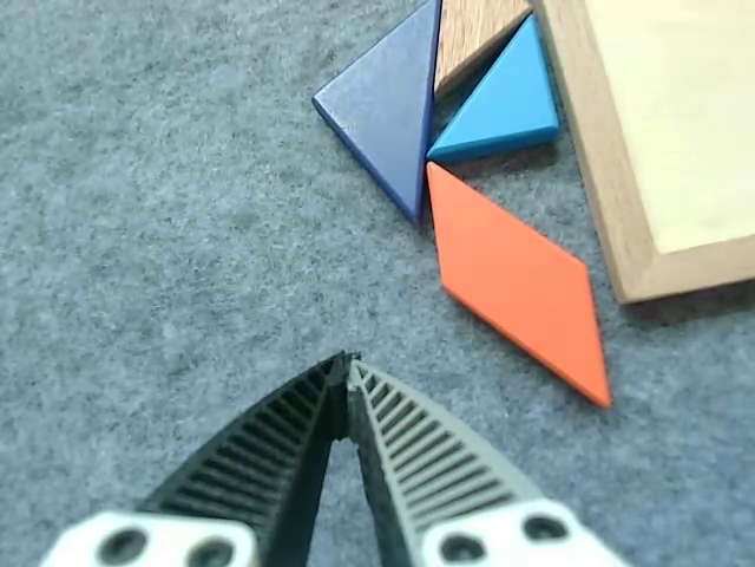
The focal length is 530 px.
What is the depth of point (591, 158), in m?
0.135
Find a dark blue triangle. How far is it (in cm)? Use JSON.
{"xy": [383, 113], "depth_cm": 14.5}
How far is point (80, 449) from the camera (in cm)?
16.1
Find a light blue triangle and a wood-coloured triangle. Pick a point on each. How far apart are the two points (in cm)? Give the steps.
Light blue triangle: at (503, 106), depth: about 13.9 cm
Wood-coloured triangle: at (472, 37), depth: about 14.4 cm
Gap across the image: about 2.2 cm
Depth gap = 14.4 - 13.9 = 0.5 cm
Distance = sqrt(gap across the image^2 + depth gap^2) = sqrt(2.2^2 + 0.5^2) = 2.3 cm
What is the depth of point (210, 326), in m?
0.157
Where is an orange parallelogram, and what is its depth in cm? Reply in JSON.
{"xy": [519, 284], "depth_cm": 13.2}
